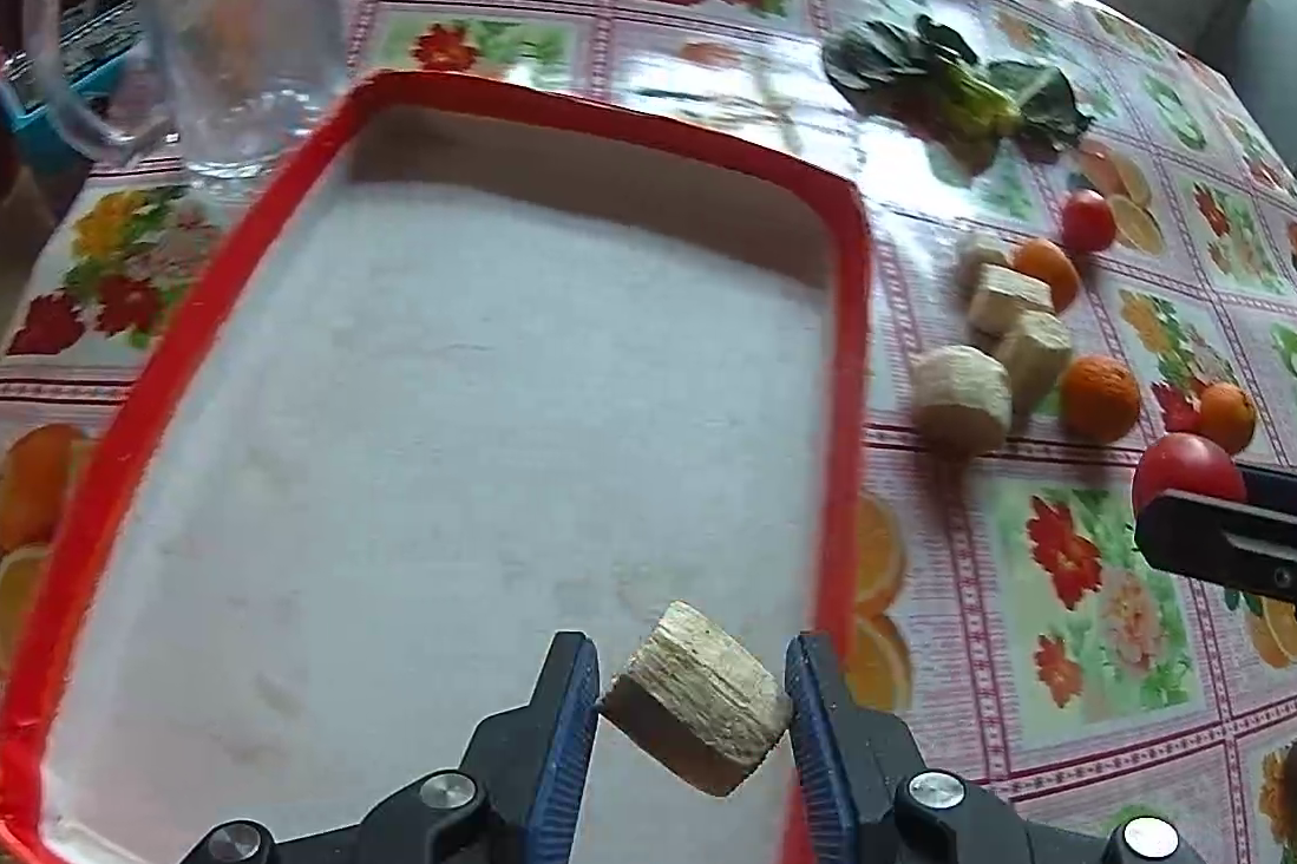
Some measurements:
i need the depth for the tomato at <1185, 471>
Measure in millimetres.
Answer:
I'd say 145 millimetres.
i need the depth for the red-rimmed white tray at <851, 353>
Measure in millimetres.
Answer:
I'd say 231 millimetres.
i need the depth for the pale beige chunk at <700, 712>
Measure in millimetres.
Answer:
I'd say 105 millimetres.
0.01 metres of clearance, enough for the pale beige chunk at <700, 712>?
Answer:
No
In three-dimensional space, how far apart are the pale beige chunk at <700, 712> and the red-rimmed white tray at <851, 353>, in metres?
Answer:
About 0.155 metres, straight-line.
